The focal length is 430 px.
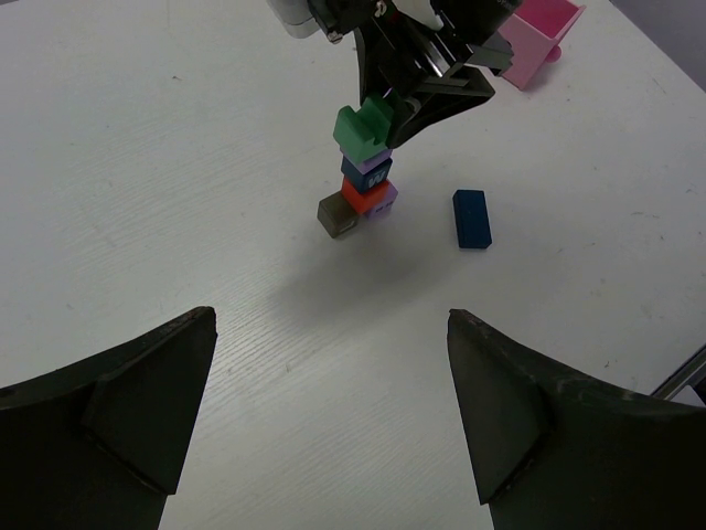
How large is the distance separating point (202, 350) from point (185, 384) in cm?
1.6

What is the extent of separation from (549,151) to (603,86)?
145 millimetres

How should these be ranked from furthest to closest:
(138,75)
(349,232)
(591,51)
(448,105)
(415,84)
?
(591,51) > (138,75) > (349,232) > (448,105) > (415,84)

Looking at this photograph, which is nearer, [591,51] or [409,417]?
[409,417]

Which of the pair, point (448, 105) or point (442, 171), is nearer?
point (448, 105)

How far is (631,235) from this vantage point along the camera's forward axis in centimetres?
46.8

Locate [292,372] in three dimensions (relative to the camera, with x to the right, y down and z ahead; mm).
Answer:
(-44, 88, 369)

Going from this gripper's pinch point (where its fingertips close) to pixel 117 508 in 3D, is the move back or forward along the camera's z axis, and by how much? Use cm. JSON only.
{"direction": "back", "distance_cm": 6.1}

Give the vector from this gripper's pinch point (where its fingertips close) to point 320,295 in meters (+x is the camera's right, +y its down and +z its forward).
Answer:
(-0.017, 0.007, 0.247)

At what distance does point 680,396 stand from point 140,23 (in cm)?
67.7

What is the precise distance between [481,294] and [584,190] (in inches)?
7.37

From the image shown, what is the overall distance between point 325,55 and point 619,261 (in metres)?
0.40

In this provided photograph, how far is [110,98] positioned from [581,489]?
50.9 centimetres

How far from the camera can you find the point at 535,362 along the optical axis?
9.4cm

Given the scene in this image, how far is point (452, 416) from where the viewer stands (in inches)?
14.72

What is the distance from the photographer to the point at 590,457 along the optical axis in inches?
2.43

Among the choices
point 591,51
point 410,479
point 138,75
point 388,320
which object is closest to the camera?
point 410,479

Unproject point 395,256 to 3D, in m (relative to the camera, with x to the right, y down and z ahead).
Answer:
(0.049, -0.012, 0.420)

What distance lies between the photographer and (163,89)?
0.45m

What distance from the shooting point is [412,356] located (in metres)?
0.39

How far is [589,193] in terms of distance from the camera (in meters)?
0.48

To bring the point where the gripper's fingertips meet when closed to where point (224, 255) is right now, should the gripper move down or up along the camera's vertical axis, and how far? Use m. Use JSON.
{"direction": "up", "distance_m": 0.029}

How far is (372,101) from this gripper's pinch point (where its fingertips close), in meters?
0.20

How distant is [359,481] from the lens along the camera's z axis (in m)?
0.35

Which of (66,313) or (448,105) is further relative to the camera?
(66,313)

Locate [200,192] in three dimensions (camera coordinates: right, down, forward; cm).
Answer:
(-13.9, -7.4, 41.6)

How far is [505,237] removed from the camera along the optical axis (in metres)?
0.45
